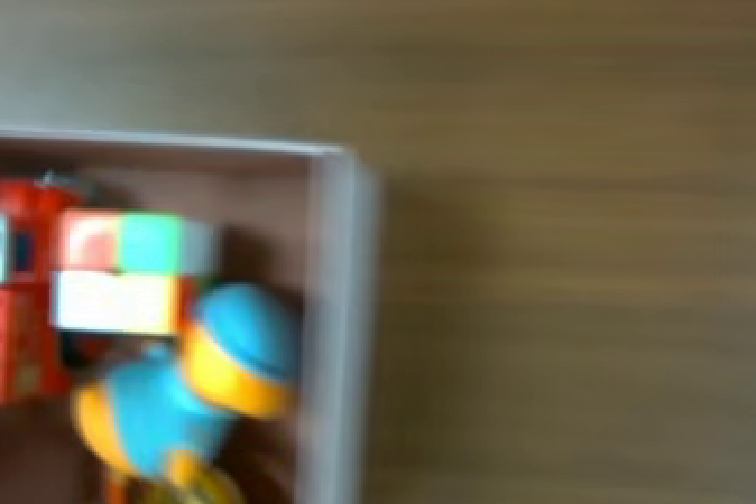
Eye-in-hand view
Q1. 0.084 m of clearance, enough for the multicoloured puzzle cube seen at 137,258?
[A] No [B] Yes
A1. [B]

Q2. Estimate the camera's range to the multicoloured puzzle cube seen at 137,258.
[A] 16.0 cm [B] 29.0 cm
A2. [B]

